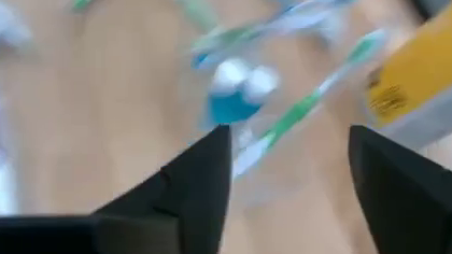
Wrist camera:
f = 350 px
how far in front of the tool tip is the green brush at (x=372, y=42), along the approach
approx. 5.9 inches
Need the left-right offset of the green brush at (x=372, y=42) wrt the fingertips.
right: 2.7 inches
